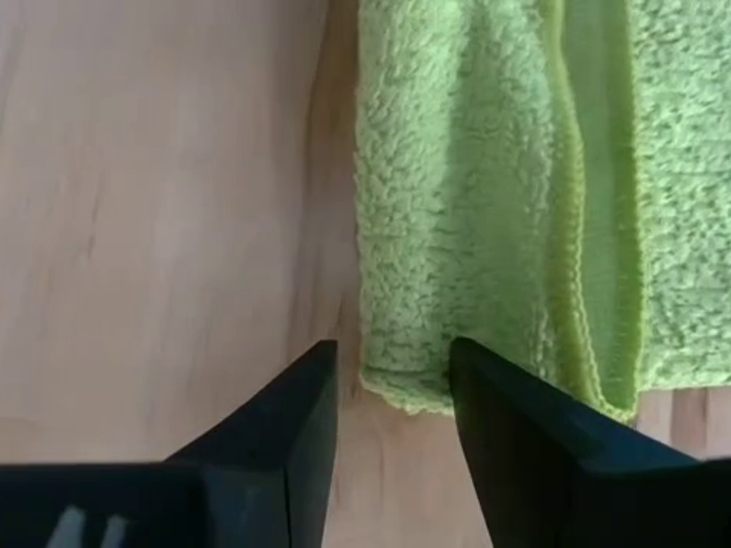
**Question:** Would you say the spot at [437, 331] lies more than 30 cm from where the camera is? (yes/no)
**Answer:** No

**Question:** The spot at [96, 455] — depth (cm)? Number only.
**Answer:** 11.5

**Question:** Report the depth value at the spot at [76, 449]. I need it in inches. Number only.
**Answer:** 4.5

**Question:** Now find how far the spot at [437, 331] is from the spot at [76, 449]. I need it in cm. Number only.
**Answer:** 9.0

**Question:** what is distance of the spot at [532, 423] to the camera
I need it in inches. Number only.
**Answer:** 2.7

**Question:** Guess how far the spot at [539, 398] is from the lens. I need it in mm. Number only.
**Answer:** 76

